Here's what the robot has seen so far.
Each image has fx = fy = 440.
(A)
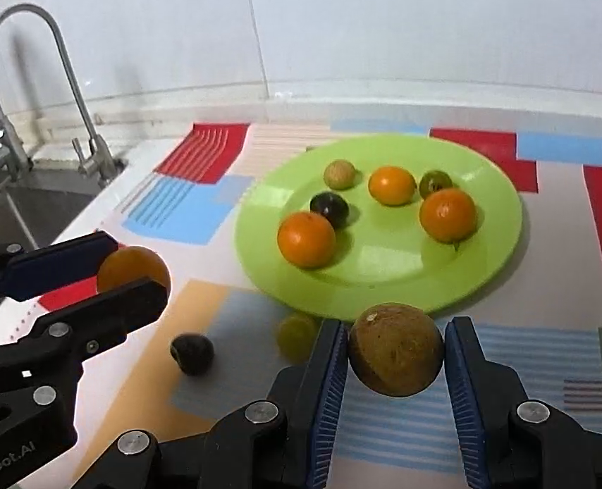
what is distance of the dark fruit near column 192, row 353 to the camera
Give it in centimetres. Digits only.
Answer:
25.4
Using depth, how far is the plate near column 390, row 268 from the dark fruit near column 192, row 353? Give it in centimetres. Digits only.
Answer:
14.2
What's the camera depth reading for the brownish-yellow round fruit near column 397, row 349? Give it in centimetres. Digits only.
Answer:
10.5
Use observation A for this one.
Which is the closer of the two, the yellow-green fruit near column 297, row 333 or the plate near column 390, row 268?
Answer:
yellow-green fruit
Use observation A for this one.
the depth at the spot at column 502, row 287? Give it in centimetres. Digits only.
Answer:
26.1
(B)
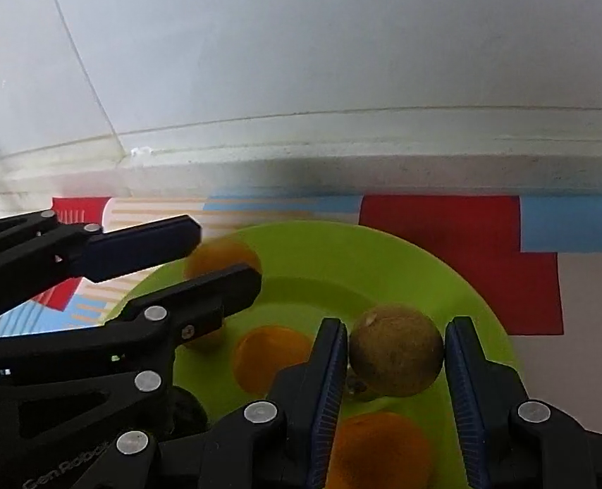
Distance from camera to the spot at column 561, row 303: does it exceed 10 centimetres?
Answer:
yes
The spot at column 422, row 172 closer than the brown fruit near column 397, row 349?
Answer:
no
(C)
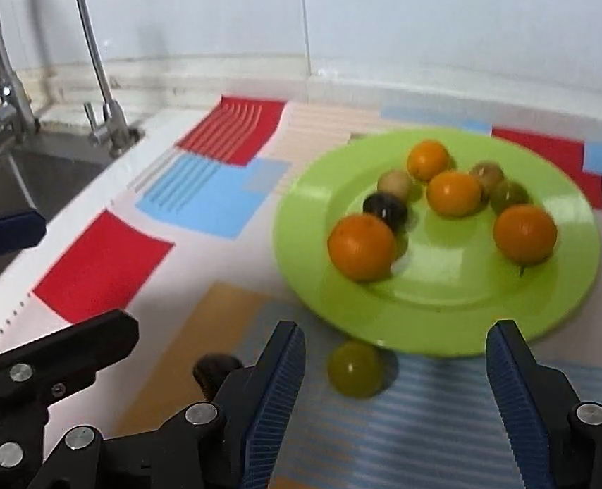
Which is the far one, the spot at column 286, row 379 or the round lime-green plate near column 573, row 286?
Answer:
round lime-green plate near column 573, row 286
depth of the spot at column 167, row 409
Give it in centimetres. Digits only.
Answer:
22.0
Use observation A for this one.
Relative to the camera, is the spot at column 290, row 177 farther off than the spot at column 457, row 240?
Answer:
yes
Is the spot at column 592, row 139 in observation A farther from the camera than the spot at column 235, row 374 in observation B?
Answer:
yes
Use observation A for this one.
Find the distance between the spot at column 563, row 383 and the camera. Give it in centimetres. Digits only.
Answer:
20.0
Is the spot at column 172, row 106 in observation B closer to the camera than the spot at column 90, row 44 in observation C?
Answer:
yes
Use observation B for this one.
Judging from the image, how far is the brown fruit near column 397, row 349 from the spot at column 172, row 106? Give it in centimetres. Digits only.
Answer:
21.9
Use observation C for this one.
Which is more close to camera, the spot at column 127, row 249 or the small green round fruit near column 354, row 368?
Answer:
small green round fruit near column 354, row 368
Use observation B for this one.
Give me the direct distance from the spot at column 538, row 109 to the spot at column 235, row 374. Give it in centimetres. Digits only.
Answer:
18.9
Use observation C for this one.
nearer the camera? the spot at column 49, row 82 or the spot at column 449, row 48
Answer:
spot at column 449, row 48
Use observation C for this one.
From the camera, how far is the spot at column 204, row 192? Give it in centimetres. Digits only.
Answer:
35.9
